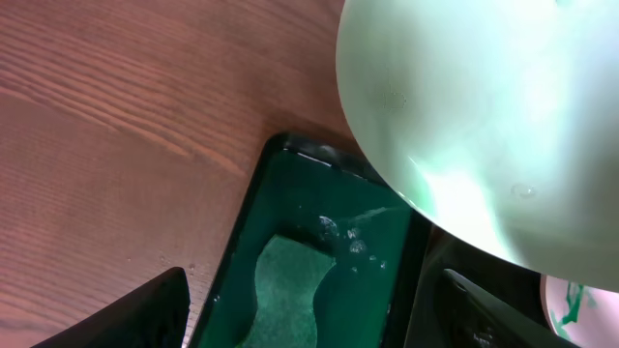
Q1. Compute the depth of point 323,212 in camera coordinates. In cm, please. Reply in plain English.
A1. The depth is 33.8 cm.

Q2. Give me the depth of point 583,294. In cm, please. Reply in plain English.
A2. That's 37.0 cm.

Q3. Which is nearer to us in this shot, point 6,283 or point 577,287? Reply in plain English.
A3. Point 6,283 is nearer.

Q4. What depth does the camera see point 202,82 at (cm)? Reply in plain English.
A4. That's 34.6 cm.

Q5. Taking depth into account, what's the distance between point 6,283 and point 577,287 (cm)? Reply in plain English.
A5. Estimated: 59.2 cm.

